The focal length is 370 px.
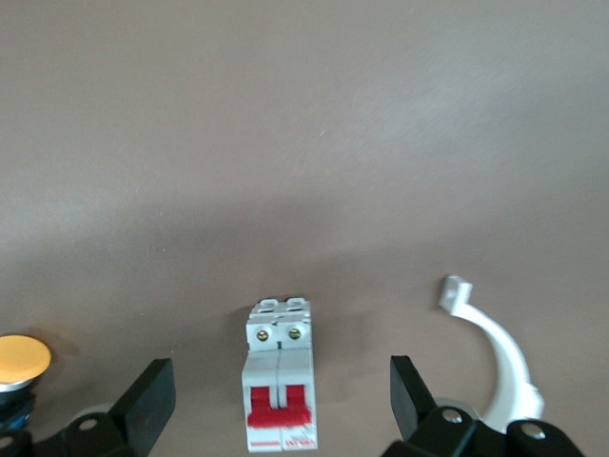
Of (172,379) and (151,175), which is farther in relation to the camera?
(151,175)

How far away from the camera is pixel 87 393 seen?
0.25 m

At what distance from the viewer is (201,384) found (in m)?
0.25

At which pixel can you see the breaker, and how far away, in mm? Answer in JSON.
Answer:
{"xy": [278, 386], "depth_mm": 183}

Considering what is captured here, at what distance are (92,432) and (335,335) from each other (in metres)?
0.17

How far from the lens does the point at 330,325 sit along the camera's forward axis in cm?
24.7

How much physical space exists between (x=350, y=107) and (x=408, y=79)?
39mm

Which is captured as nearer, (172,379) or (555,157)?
(172,379)

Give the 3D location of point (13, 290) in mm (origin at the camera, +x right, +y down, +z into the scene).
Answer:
(-196, 41, 244)

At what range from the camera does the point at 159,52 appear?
0.734 feet

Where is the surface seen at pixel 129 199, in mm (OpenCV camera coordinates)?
(-114, -20, 236)

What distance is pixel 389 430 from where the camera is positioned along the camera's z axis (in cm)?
25.8

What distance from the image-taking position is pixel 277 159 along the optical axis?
0.23m

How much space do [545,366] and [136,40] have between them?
342 millimetres

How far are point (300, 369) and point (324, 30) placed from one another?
0.20 m

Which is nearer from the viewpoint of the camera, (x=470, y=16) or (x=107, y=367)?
(x=470, y=16)

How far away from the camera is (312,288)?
0.800ft

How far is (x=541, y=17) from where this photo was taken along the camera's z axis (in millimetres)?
221
